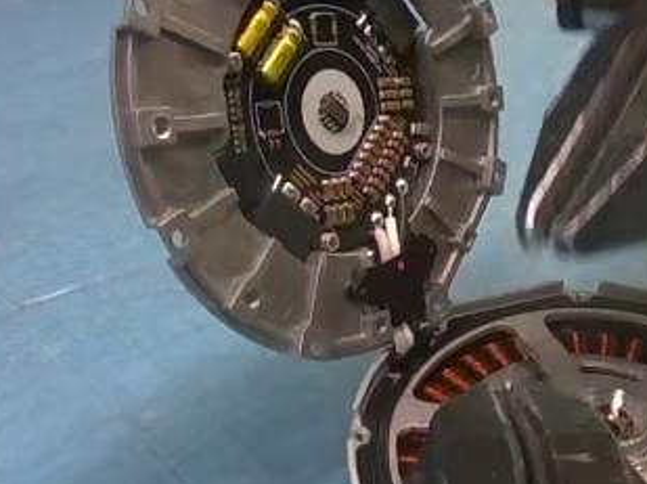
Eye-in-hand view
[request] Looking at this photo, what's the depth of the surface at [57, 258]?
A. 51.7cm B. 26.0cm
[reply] B
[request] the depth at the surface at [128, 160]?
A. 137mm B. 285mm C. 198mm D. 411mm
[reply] A
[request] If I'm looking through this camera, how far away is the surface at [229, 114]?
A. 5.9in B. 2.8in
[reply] A
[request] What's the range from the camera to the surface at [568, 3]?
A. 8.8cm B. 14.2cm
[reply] B
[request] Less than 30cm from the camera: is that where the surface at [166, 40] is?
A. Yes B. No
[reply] A
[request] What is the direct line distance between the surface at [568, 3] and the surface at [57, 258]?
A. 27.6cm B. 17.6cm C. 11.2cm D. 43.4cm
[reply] B
